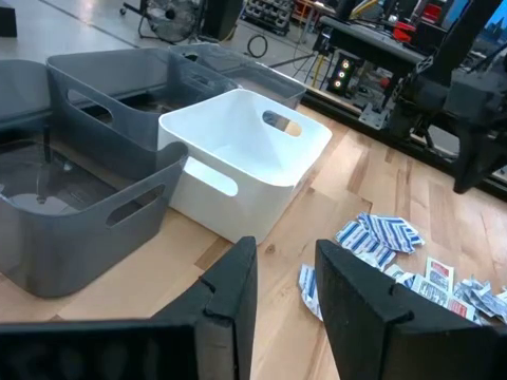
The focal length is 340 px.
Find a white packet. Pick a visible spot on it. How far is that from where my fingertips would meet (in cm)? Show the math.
Where the fingertips would meet: pixel (290, 253), depth ≈ 11.0 cm
White packet: pixel (439, 273), depth ≈ 40.2 cm
Ahead = object depth − fingertip depth = 40.2 − 11.0 = 29.2 cm
Right of the fingertips ≈ 20.5 cm
Down from the fingertips ≈ 7.6 cm
Distance = √(ahead² + right² + down²) = √(29.2² + 20.5² + 7.6²) = 36.5 cm
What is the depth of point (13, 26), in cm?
276.9
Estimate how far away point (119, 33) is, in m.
3.66
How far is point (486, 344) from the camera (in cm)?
3.8
